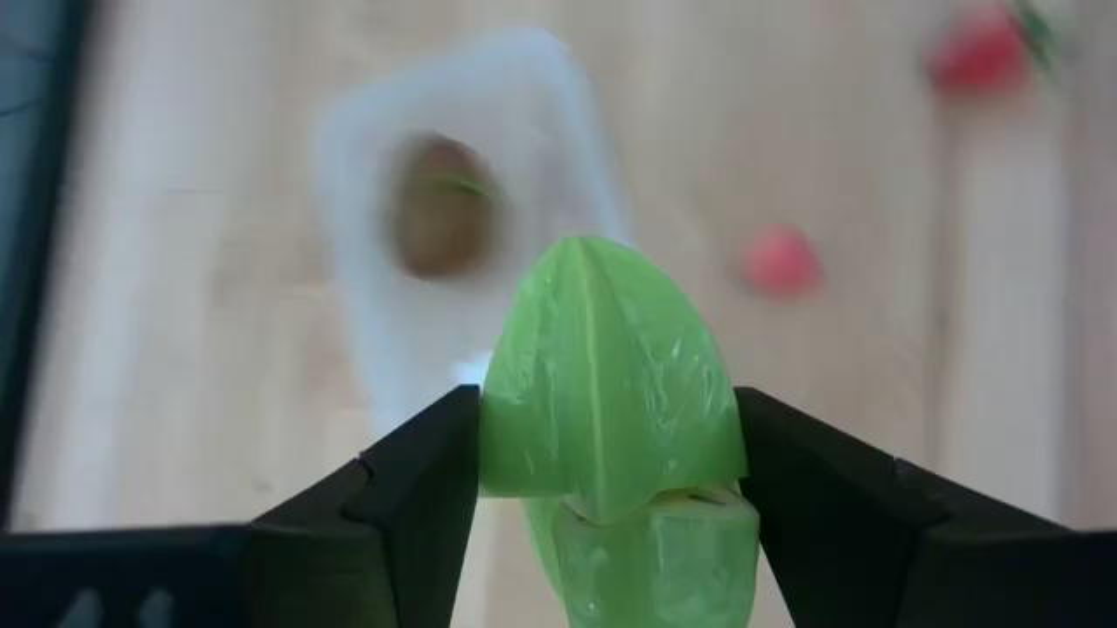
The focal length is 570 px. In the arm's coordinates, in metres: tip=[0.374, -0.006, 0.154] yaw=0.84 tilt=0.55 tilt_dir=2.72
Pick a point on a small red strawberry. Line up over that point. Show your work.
Small red strawberry: pixel (979, 63)
Going straight down, the gripper lands at: (615, 418)
Error right in the picture ≈ 0.148 m
Error up in the picture ≈ 0.151 m
Picture right, in the arm's axes = (cos(yaw), sin(yaw)) = (cos(0.84), sin(0.84)) = (0.667, 0.745)
Picture up, in the arm's axes = (-sin(yaw), cos(yaw)) = (-0.745, 0.667)
Move = error right × picture right + error up × picture up = 0.148 × (0.667, 0.745) + 0.151 × (-0.745, 0.667) = (-0.014, 0.211) m
Target = tip + move = (0.374, -0.006) + (-0.014, 0.211) = (0.360, 0.205) m
Length of the move = √((-0.014)² + 0.211²) = 0.211 m
Lined up before moving (within 0.02 m)? 0.211 ≥ 0.02, so no
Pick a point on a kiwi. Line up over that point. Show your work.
Kiwi: pixel (444, 211)
Going straight down, the gripper lands at: (615, 418)
Error right in the picture ≈ -0.084 m
Error up in the picture ≈ 0.087 m
Picture right, in the arm's axes = (cos(yaw), sin(yaw)) = (cos(0.84), sin(0.84)) = (0.667, 0.745)
Picture up, in the arm's axes = (-sin(yaw), cos(yaw)) = (-0.745, 0.667)
Move = error right × picture right + error up × picture up = -0.084 × (0.667, 0.745) + 0.087 × (-0.745, 0.667) = (-0.121, -0.005) m
Target = tip + move = (0.374, -0.006) + (-0.121, -0.005) = (0.253, -0.011) m
Length of the move = √((-0.121)² + (-0.005)²) = 0.121 m
Lined up before moving (within 0.02 m)? 0.121 ≥ 0.02, so no
